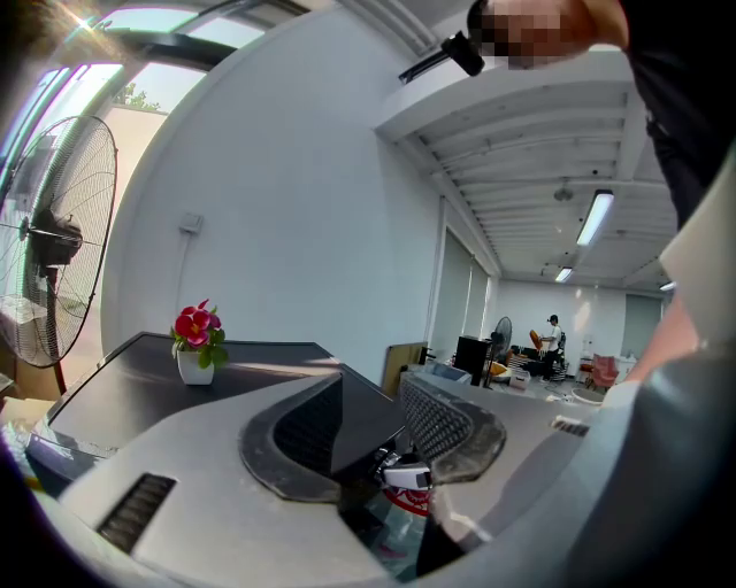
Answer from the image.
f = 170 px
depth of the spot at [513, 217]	214 cm
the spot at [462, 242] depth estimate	282 cm
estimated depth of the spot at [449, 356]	288 cm
